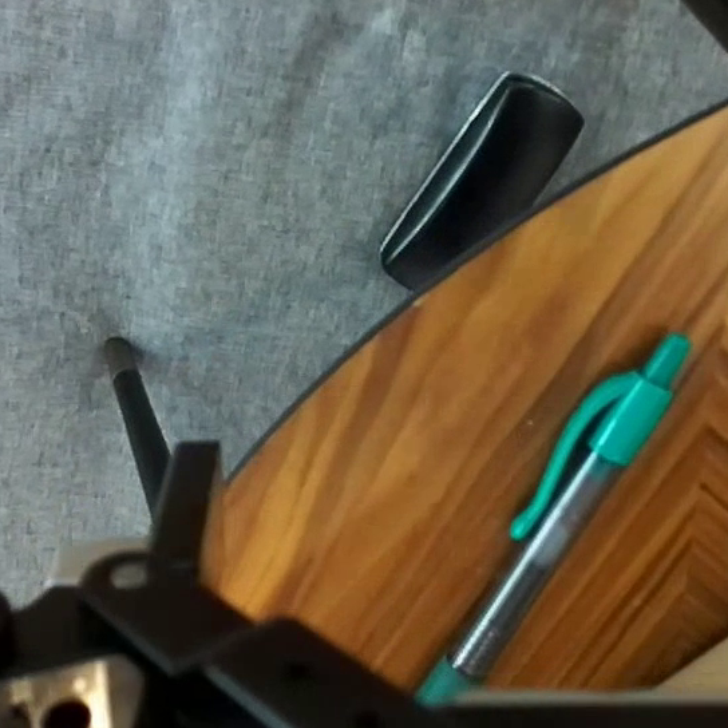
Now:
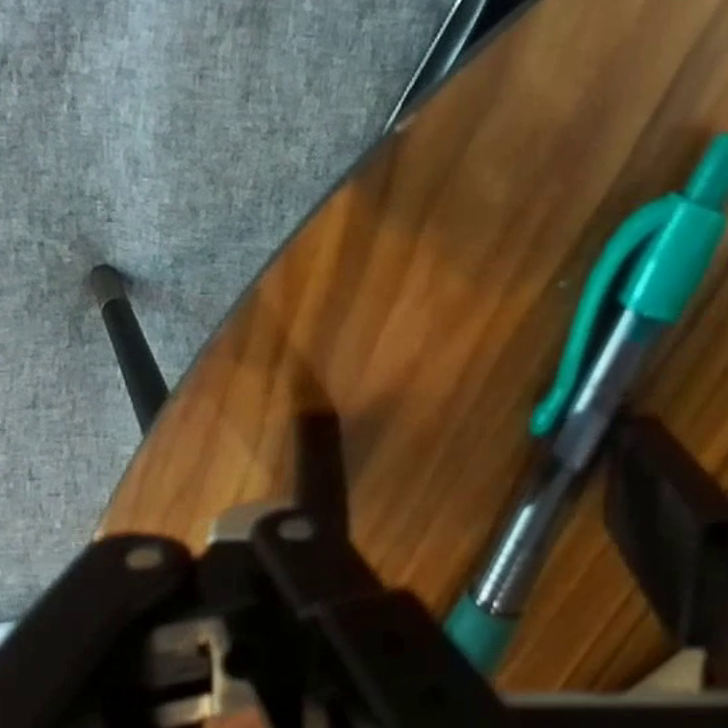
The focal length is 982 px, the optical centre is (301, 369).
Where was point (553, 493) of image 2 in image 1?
[523, 585]
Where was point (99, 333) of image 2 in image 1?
[108, 400]
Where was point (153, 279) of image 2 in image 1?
[162, 353]
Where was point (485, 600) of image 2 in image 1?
[459, 664]
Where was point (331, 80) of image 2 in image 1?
[342, 190]
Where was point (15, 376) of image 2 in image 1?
[24, 434]
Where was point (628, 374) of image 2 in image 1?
[588, 499]
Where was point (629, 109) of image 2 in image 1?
[586, 301]
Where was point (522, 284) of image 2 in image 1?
[500, 420]
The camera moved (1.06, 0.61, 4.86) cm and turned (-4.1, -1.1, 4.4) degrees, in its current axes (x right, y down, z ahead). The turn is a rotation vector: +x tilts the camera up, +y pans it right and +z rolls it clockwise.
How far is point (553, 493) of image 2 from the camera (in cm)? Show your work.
Match in image 1: (523, 585)
Lens distortion: small
Corrected for the turn = (523, 585) rotated by (4.1, 1.1, -4.4) degrees = (553, 495)
Disparity in y = 495 - 493 = 2 px, too small to triangulate
Depth by eye ≈ 16.9 cm
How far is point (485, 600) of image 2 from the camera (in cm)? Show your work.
Match in image 1: (459, 664)
Lens distortion: small
Corrected for the turn = (459, 664) rotated by (4.1, 1.1, -4.4) degrees = (495, 576)
Disparity in y = 576 - 600 = -24 px
Pixels from centre = 576 - 369 = 207 px
Depth = (focal length * move down - pixels from centre * move ahead) / disparity = (982 * 0.61 - 207 * 4.86) / (-24) = (599.02 - 1006.02) / (-24) = -407 / (-24) = 17.0 cm
